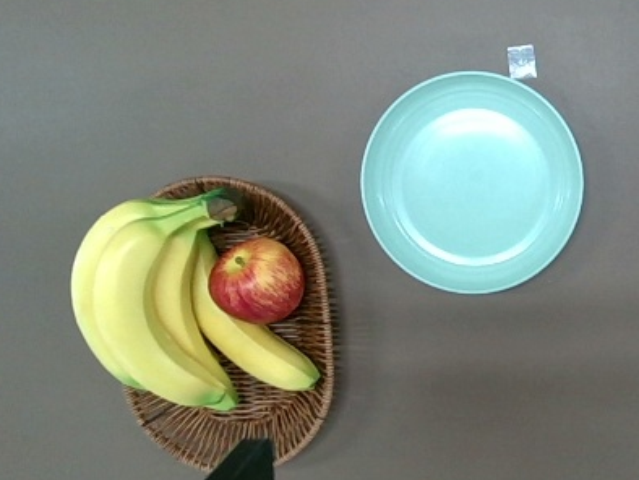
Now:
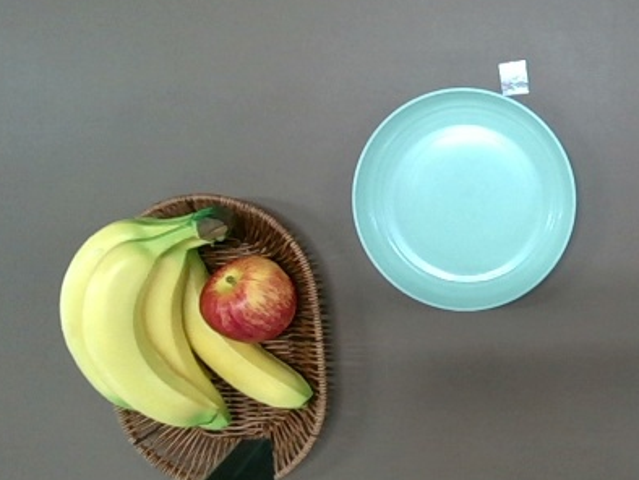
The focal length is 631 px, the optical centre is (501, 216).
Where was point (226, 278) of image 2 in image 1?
[235, 258]
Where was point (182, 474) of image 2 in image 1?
[189, 456]
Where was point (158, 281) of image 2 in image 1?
[168, 260]
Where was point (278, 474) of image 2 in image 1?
[284, 459]
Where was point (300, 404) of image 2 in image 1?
[307, 386]
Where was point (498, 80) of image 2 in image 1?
[506, 63]
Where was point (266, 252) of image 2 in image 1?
[275, 235]
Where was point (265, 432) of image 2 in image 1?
[271, 415]
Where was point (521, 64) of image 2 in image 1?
[529, 48]
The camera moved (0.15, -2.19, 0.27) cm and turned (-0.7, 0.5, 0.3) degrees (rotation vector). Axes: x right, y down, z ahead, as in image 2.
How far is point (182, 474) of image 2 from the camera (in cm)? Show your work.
Match in image 1: (189, 456)
Lens distortion: small
Corrected for the turn = (189, 456) rotated by (0.7, -0.5, -0.3) degrees = (185, 450)
Shift in y = 450 − 474 = -24 px
Pixels from centre = 450 − 216 = 234 px
Depth = (focal length × move down − pixels from centre × move ahead) / shift = (631 × (-2.19) − 234 × 0.27) / (-24) = (-1381.89 − 63.18) / (-24) = -1445.07 / (-24) = 60.2 cm
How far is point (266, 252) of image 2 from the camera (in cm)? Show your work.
Match in image 1: (275, 235)
Lens distortion: small
Corrected for the turn = (275, 235) rotated by (0.7, -0.5, -0.3) degrees = (269, 229)
Shift in y = 229 − 252 = -23 px
Pixels from centre = 229 − 216 = 13 px
Depth = (focal length × move down − pixels from centre × move ahead) / shift = (631 × (-2.19) − 13 × 0.27) / (-23) = (-1381.89 − 3.51) / (-23) = -1385.4 / (-23) = 60.2 cm
